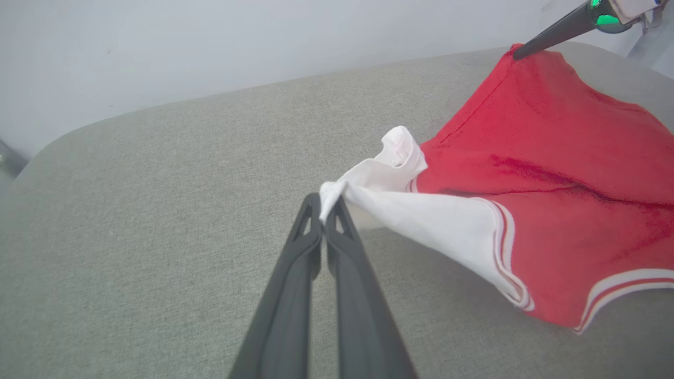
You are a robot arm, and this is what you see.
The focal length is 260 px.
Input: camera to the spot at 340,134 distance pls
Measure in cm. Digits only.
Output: 31.5
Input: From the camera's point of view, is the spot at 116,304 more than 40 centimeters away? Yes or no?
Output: no
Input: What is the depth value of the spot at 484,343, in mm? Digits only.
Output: 180
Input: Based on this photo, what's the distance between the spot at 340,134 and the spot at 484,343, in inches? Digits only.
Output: 9.6
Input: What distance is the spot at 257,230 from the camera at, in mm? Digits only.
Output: 233
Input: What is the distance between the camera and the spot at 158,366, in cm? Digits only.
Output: 17.3
